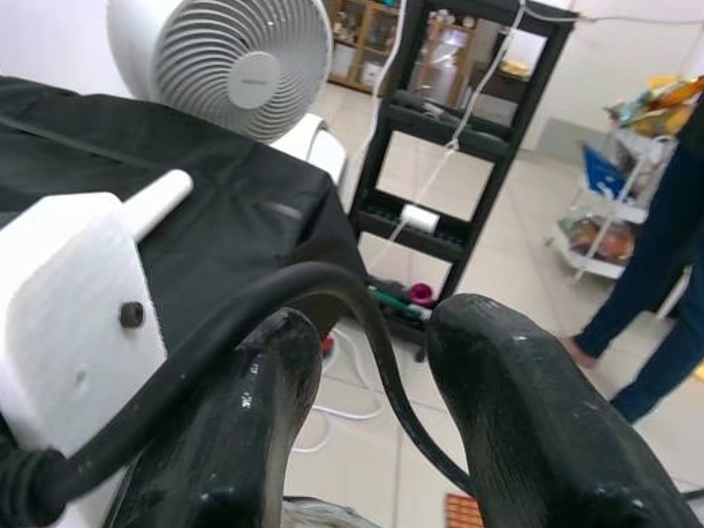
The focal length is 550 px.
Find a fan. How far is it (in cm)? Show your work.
Location: (228, 41)
Endpoints: (111, 48), (333, 48)
Span in pixels = 333 - 111 = 222 px
Actual span ≈ 28.3 cm
Distance = focal length × actual span / span in pixels = 550 × 28.3 / 222 = 70.1 cm
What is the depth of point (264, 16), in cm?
66.1
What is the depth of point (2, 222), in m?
0.080
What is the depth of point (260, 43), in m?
0.680
